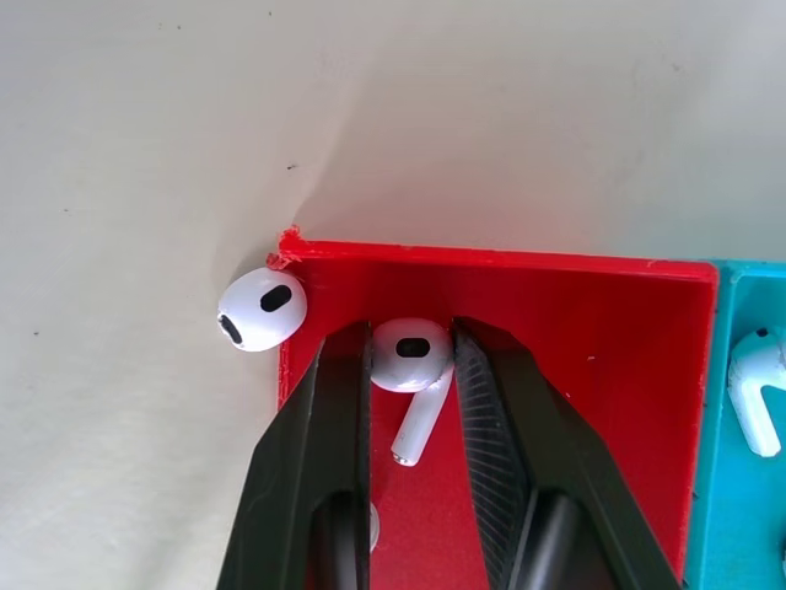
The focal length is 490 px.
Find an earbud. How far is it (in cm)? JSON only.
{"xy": [263, 306], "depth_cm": 9.7}
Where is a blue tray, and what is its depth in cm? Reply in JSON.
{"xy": [749, 552], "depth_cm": 12.2}
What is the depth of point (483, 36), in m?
0.106
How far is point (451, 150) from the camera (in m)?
0.108
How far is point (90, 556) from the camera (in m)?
0.113
